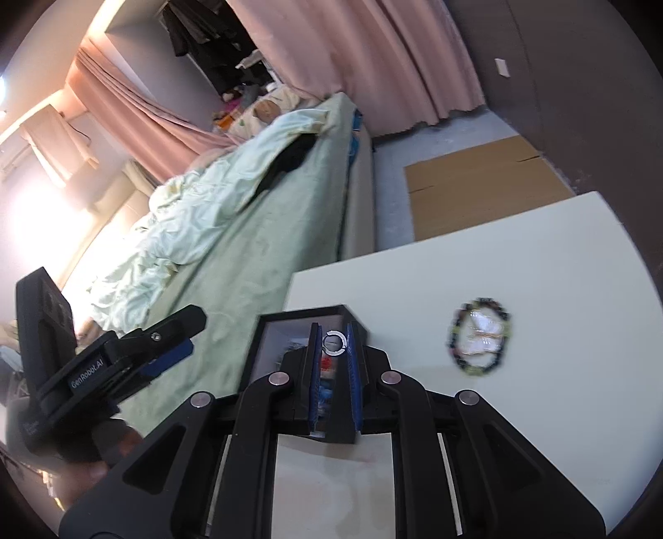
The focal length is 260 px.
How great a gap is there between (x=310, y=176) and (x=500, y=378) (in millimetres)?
595

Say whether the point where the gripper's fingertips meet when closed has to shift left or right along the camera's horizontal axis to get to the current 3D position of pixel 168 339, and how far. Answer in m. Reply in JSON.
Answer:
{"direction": "left", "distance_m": 0.098}

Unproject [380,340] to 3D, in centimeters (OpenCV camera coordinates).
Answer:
(4.8, 7.4, 24.4)

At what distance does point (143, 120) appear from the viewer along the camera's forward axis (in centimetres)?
139.8

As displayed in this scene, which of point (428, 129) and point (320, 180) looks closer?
point (320, 180)

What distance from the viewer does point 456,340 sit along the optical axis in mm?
201

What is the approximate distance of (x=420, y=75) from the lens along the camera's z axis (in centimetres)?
108.3

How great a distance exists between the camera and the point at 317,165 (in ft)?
2.144

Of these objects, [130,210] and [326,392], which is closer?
[326,392]

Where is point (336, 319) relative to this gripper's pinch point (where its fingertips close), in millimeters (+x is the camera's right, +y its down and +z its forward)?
(3, 13, 104)

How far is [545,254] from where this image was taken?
19.0cm

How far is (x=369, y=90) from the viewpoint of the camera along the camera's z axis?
1212 mm

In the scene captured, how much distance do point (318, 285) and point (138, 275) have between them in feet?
2.977

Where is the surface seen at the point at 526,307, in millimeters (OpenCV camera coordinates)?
(175, 37, 178)

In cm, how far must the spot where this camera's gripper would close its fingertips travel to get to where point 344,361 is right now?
7.8

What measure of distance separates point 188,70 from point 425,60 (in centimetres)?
218.1

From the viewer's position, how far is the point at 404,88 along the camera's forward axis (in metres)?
1.176

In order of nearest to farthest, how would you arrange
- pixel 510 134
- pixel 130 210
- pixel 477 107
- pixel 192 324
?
pixel 192 324, pixel 510 134, pixel 477 107, pixel 130 210

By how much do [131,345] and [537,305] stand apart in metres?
0.297

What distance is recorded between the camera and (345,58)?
1099mm

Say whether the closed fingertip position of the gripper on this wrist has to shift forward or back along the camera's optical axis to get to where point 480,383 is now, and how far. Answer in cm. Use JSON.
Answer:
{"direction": "forward", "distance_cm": 3.8}

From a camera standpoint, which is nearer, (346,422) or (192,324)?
(192,324)

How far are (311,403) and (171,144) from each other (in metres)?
2.285

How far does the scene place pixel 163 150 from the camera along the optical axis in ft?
5.451

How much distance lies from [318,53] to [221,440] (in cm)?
159.7

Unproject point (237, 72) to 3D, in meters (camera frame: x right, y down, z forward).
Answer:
(-0.818, -1.670, 1.626)

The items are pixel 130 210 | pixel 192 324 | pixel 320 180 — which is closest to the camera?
pixel 192 324
